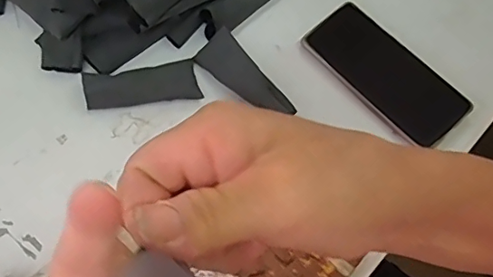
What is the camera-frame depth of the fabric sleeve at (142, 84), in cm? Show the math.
Edge pixels: (83, 93), (196, 78)
True span across the view: about 10.4 cm
Span in pixels = sqrt((196 - 83)^2 + (93 - 78)^2) = 114 px
Focal length: about 510 px
Depth = focal length * true span / span in pixels = 510 * 10.4 / 114 = 46.5 cm
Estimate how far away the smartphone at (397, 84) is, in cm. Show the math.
Edge pixels: (321, 21), (451, 130)
True span across the view: about 16.3 cm
Span in pixels = sqrt((451 - 321)^2 + (130 - 21)^2) = 170 px
Depth = focal length * true span / span in pixels = 510 * 16.3 / 170 = 48.9 cm
